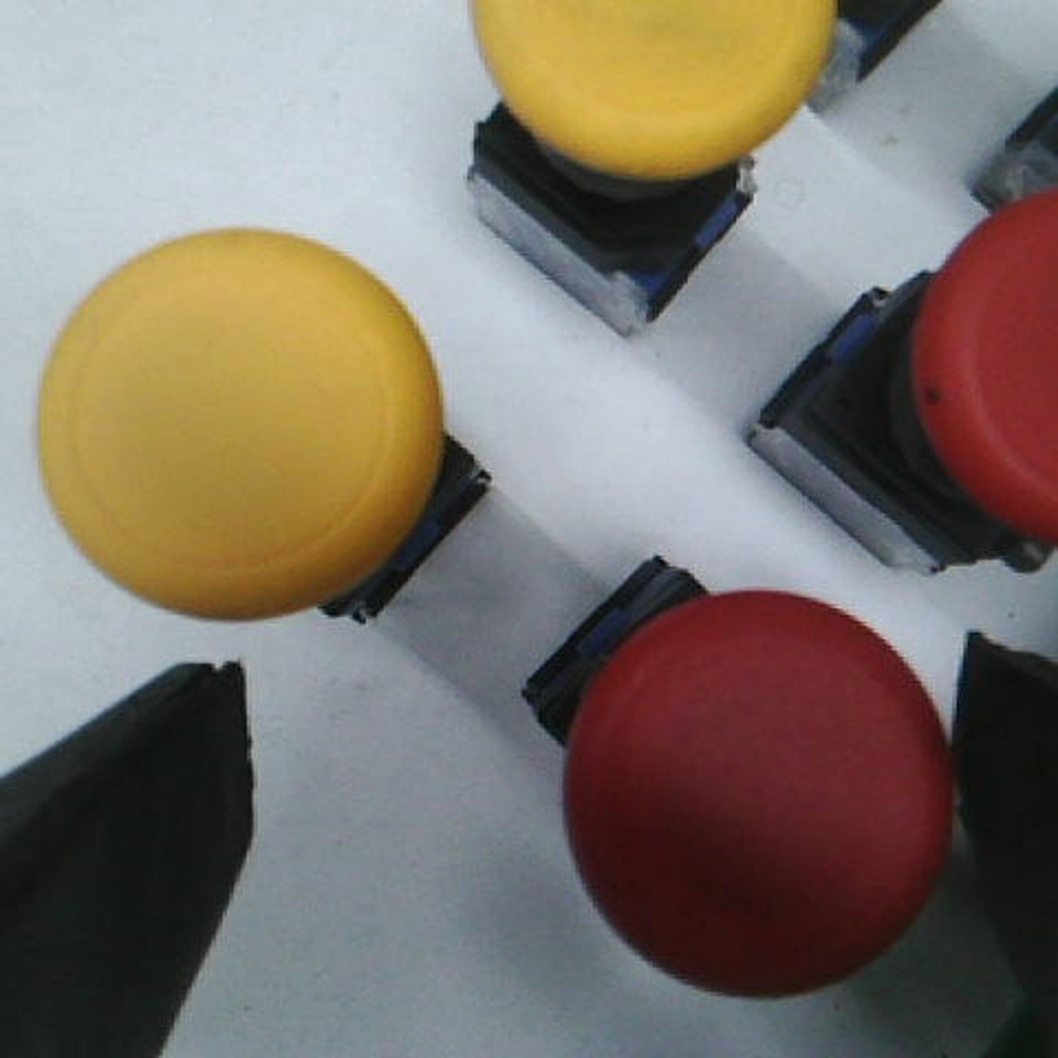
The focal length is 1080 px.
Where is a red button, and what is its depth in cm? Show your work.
Position in the image: (759, 772)
Edge pixels: (758, 594), (758, 995)
Apparent size = 995 - 594 = 401 px
Actual size ≈ 3.8 cm
Depth = focal length · actual size / apparent size = 1080 · 3.8 / 401 = 10.2 cm
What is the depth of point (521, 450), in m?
0.18
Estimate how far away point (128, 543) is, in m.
0.10
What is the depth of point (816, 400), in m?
0.15
